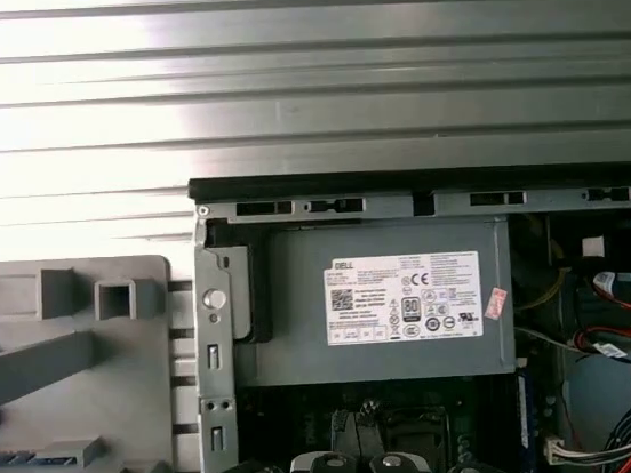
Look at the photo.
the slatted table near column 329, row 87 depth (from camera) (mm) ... 391
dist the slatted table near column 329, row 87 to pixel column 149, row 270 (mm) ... 216
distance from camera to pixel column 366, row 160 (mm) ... 386
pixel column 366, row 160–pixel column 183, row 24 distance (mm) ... 196
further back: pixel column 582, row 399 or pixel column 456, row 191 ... pixel column 582, row 399
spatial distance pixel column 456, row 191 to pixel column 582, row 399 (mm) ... 261
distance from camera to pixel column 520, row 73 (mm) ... 389
